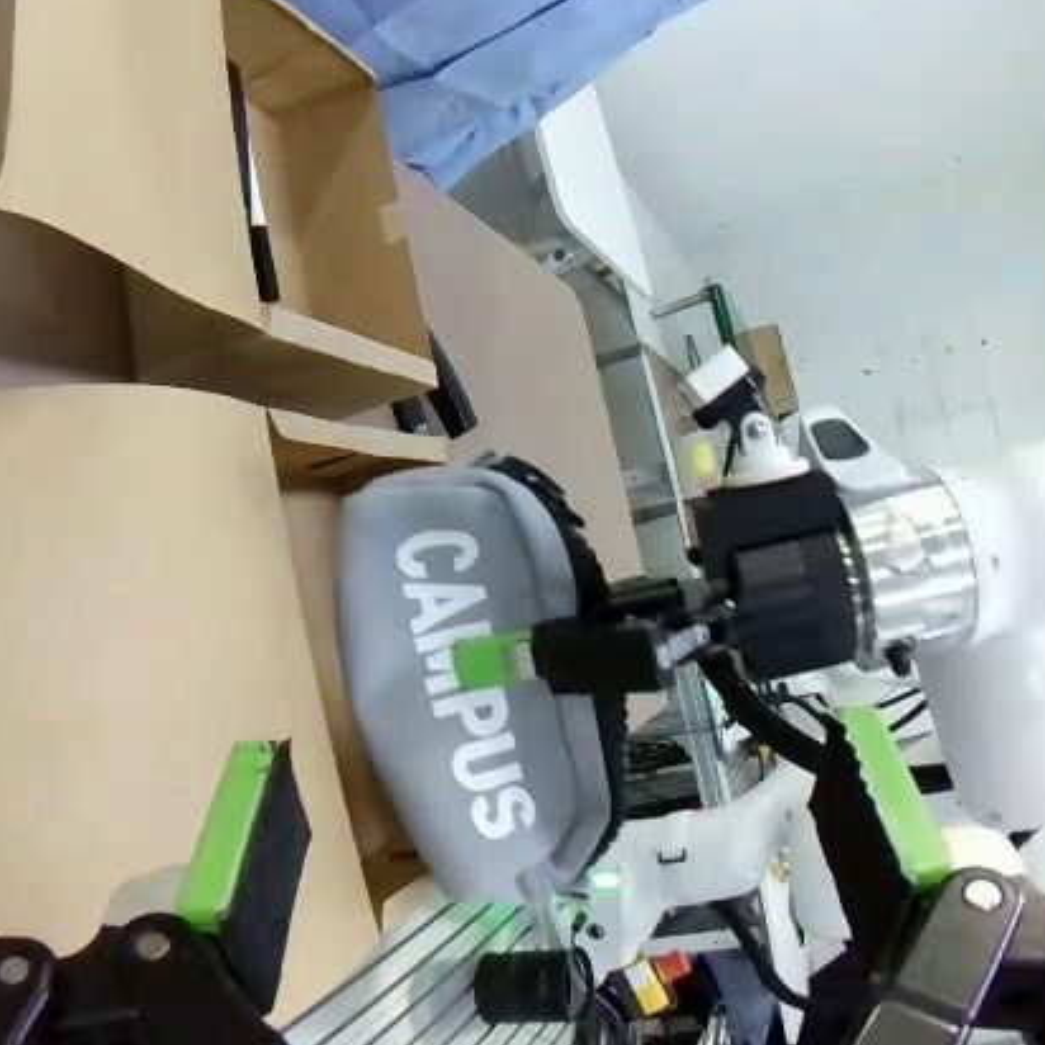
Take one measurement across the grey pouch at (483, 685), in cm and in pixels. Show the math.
True size: about 20.5 cm
Opposite edges: (448, 468), (518, 898)
Apparent size = sqrt((518 - 448)^2 + (898 - 468)^2) = 436 px
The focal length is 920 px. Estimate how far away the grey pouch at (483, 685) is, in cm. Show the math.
Distance = focal length * true size / apparent size = 920 * 20.5 / 436 = 43.3 cm
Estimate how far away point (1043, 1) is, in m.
2.080
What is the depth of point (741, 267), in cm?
338.3
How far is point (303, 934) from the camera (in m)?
0.323
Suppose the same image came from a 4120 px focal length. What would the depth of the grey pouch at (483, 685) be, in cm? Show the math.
Distance = focal length * true size / apparent size = 4120 * 20.5 / 436 = 193.7 cm
